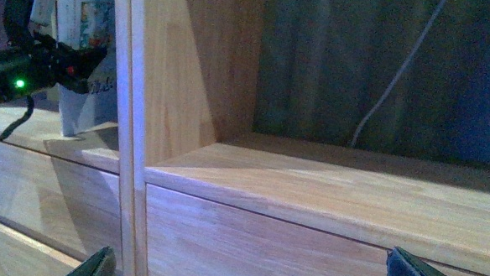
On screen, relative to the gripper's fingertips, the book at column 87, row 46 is higher.
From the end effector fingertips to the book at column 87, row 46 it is 41.6 centimetres.
